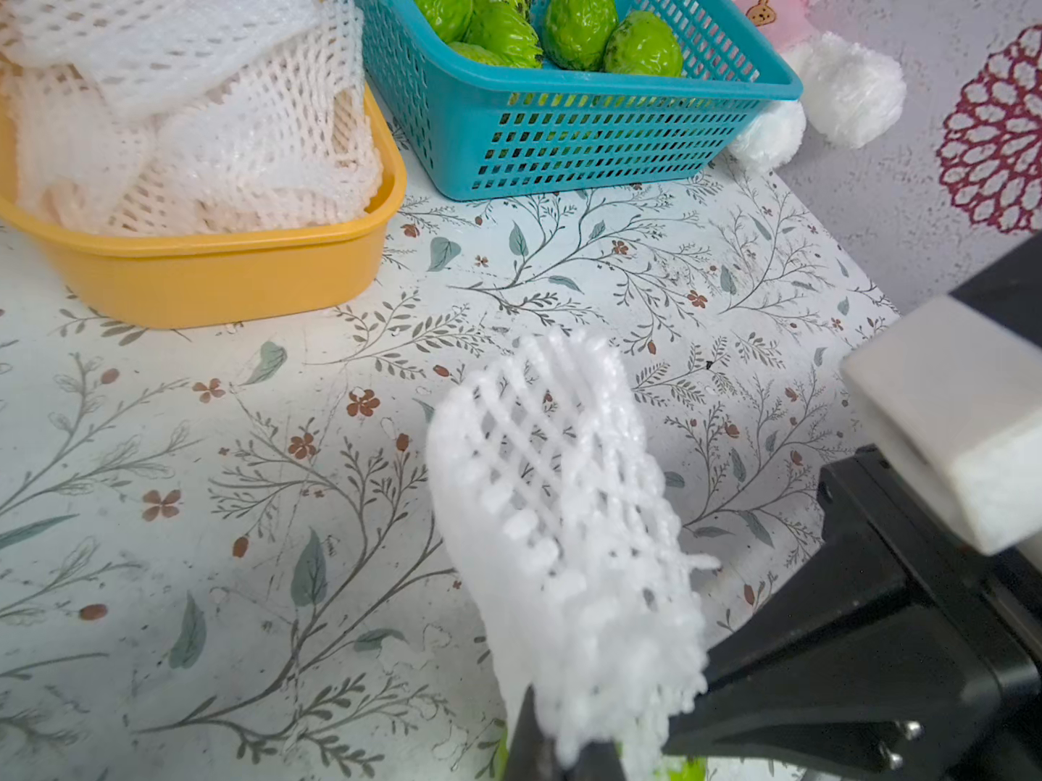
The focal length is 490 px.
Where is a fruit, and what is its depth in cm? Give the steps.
Location: (642, 46)
Edges: (608, 41), (679, 45)
Size in pixels = √((679 − 608)² + (45 − 41)²) = 71 px
Real size ≈ 6.2 cm
Depth = focal length × real size / size in pixels = 490 × 6.2 / 71 = 42.8 cm
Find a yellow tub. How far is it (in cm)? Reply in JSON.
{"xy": [178, 282], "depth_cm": 20.5}
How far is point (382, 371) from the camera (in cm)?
26.5
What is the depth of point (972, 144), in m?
0.467
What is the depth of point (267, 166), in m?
0.216
